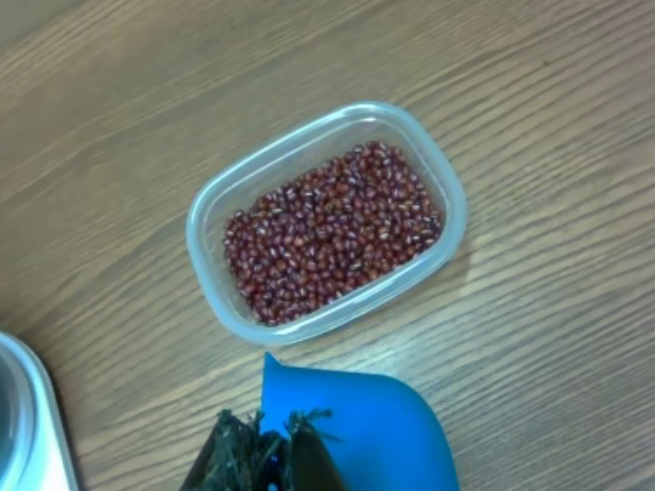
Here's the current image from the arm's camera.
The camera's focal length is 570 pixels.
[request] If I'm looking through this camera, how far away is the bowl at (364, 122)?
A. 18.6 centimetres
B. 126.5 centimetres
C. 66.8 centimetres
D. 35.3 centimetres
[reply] D.
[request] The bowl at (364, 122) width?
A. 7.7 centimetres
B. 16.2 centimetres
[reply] B.
